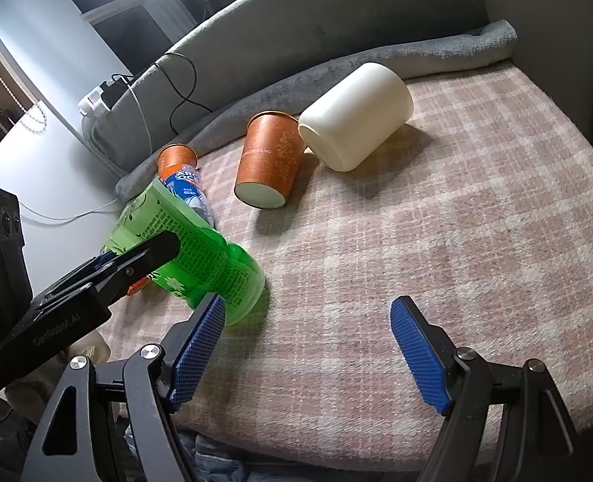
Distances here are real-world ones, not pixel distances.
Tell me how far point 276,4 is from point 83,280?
0.378 meters

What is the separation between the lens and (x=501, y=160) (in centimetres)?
16.6

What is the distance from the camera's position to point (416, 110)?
0.808ft

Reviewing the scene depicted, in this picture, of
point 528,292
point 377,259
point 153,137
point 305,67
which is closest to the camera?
point 528,292

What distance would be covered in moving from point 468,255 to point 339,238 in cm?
10.0

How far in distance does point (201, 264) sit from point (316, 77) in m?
0.291

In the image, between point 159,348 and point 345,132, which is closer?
point 159,348

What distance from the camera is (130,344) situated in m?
0.274

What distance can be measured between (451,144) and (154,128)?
520 millimetres

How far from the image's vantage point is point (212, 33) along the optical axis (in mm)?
297

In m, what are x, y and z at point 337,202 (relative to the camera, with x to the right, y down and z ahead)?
(0.036, -0.034, 0.235)

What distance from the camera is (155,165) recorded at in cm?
48.5

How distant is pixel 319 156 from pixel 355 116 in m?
0.064

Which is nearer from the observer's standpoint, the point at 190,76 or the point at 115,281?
the point at 115,281

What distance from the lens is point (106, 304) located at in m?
0.101

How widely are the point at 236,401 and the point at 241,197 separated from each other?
0.186m

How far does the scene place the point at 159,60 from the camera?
0.340m

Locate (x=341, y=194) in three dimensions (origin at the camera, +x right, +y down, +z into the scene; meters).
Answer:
(0.041, -0.042, 0.237)

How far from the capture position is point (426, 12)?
229mm

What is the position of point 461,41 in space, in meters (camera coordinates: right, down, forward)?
(0.200, -0.242, 0.213)

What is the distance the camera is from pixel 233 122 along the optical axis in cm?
39.0

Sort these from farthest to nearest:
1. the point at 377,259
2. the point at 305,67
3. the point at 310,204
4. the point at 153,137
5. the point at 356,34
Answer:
the point at 153,137 → the point at 305,67 → the point at 356,34 → the point at 310,204 → the point at 377,259

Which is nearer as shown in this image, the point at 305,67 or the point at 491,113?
the point at 491,113
